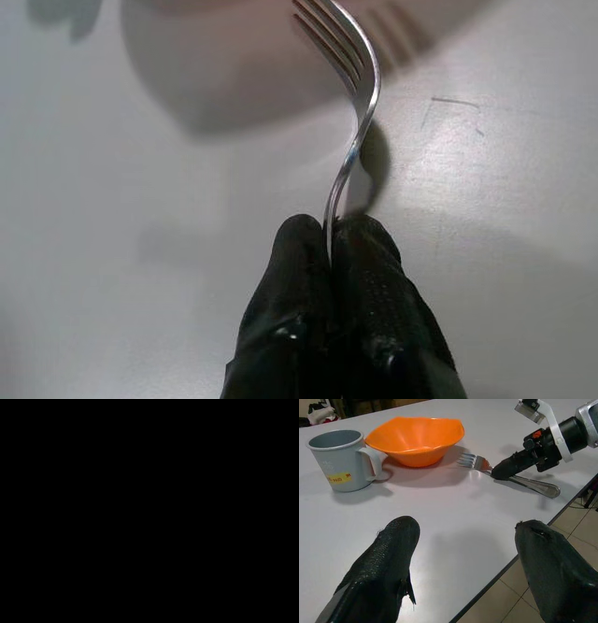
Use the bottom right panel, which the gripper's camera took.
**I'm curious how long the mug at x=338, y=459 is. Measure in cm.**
It comes to about 10.4 cm.

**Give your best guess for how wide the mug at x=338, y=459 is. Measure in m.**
It's about 0.071 m across.

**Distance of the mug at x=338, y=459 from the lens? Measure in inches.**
Around 10.4 in.

